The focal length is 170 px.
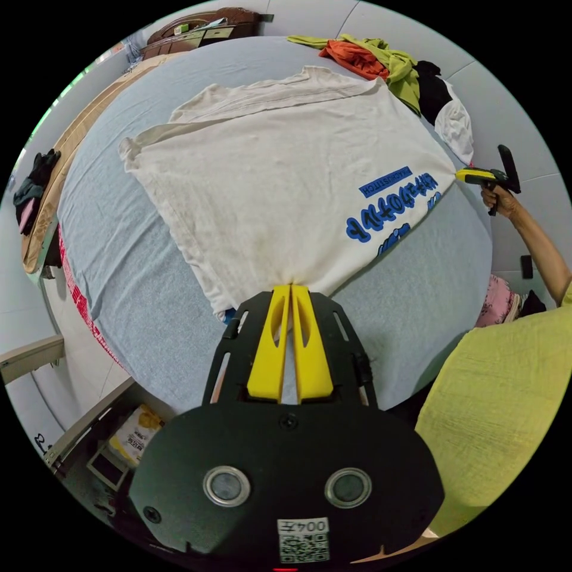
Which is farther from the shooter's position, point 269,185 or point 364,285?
point 364,285

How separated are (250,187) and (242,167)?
3.0 cm

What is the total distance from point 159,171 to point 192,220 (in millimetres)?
86

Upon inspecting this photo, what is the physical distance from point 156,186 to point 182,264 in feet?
0.326

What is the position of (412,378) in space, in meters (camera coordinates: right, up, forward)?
(0.214, -0.152, 0.223)

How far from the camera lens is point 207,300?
16.9cm

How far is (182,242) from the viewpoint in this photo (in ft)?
0.478

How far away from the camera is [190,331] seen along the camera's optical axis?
165 millimetres

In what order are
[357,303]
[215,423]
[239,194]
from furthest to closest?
[357,303]
[239,194]
[215,423]

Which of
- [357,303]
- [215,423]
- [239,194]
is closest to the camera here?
[215,423]

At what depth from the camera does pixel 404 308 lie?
0.217 meters

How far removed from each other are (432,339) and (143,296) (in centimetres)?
45.2

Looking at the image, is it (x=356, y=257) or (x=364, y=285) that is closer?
(x=356, y=257)

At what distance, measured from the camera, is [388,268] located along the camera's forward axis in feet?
0.694

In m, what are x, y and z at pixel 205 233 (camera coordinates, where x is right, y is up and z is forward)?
(-0.083, 0.057, 0.149)

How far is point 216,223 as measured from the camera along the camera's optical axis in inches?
5.90

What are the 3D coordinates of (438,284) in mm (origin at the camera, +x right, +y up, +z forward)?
(274, 13, 236)

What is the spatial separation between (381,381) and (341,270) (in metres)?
0.182

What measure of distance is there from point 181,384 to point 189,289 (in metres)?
0.118

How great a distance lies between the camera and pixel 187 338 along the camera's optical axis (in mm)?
164

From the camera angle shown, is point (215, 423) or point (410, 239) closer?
point (215, 423)

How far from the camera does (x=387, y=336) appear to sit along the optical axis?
21.1 cm

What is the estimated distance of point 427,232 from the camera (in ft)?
0.758
